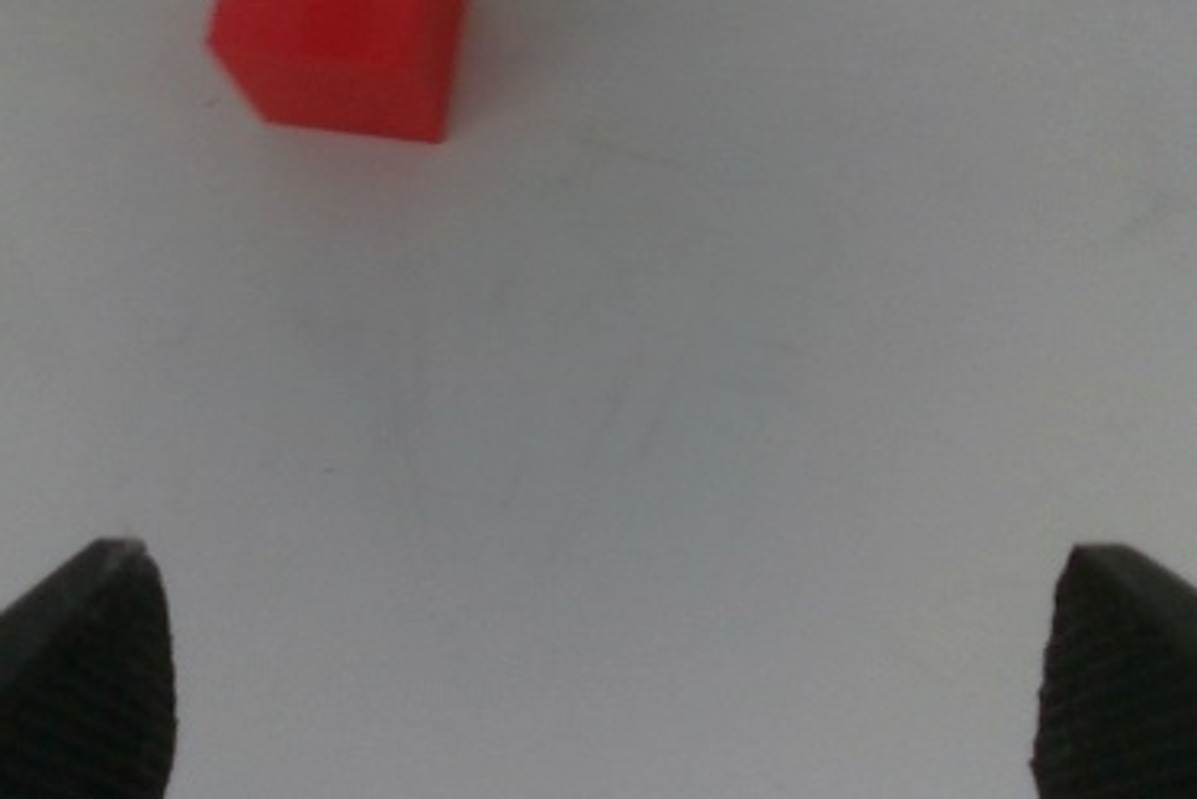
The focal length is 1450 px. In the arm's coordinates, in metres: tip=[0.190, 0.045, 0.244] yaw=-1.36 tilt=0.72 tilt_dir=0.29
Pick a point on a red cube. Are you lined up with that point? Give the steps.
Red cube: at (341, 1)
Going straight down, the gripper lands at: (629, 766)
Gap right in the picture: about -0.062 m
Gap up in the picture: about 0.168 m
Picture right, in the arm's axes = (cos(yaw), sin(yaw)) = (cos(-1.36), sin(-1.36)) = (0.209, -0.978)
Picture up, in the arm's axes = (-sin(yaw), cos(yaw)) = (0.978, 0.209)
Move = gap right * picture right + gap up * picture up = -0.062 * (0.209, -0.978) + 0.168 * (0.978, 0.209) = (0.151, 0.096) m
Goal = tip + move = (0.190, 0.045) + (0.151, 0.096) = (0.341, 0.141) m
Distance to move = sqrt(0.151^2 + 0.096^2) = 0.179 m
Lined up (within 0.02 m)? 0.179 >= 0.02, so no
